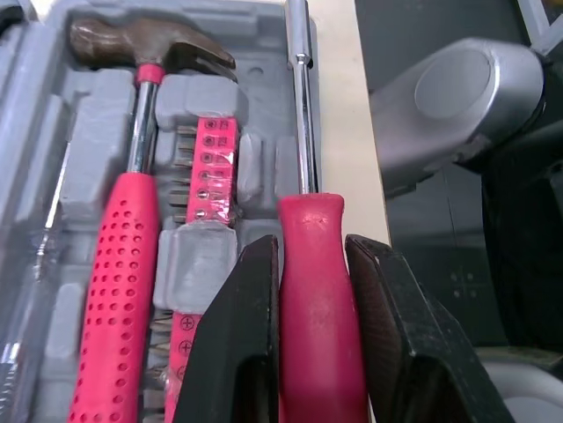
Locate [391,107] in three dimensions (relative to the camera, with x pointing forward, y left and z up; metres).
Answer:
(0.303, -0.096, 0.095)

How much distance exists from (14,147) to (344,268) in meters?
0.128

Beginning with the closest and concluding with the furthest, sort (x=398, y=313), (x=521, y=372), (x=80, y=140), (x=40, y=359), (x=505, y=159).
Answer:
(x=398, y=313) < (x=40, y=359) < (x=80, y=140) < (x=521, y=372) < (x=505, y=159)

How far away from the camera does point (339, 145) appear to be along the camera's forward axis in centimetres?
16.1

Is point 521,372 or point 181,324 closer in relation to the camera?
point 181,324

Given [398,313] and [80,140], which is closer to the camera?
[398,313]

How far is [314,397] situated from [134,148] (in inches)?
4.38

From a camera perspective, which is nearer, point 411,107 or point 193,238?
point 193,238

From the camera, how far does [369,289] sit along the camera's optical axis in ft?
0.247

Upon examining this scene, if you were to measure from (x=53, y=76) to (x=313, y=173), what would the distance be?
116 mm

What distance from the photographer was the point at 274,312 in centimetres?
6.8

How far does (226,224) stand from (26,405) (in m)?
0.082

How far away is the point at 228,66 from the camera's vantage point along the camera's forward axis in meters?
0.154

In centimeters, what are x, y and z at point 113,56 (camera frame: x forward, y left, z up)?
(14.9, 7.3, 6.9)

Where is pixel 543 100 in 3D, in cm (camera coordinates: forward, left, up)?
(24.2, -18.6, 8.1)

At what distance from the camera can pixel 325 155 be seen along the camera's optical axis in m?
0.159

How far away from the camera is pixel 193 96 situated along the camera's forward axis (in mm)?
143

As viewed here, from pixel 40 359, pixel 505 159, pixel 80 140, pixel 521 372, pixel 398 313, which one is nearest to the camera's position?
pixel 398 313

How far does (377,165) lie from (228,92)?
7.4 centimetres

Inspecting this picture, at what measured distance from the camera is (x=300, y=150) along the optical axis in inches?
4.68

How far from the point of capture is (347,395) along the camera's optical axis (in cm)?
6.9

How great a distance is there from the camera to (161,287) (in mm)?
117

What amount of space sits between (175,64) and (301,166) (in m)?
0.084
